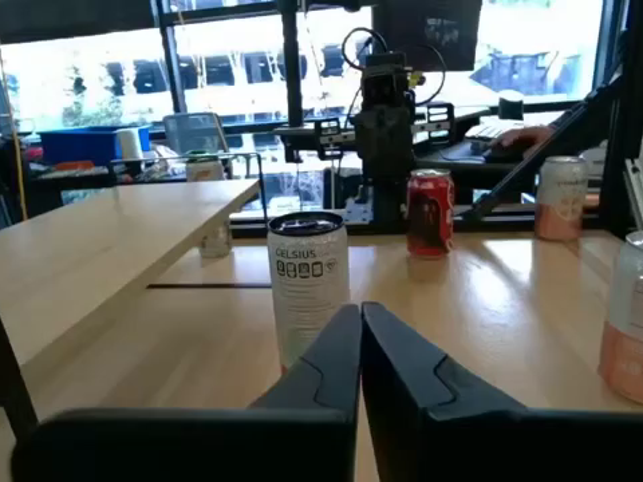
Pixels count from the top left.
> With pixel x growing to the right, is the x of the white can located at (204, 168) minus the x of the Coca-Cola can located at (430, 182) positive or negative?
Negative
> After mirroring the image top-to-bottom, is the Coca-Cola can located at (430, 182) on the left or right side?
Right
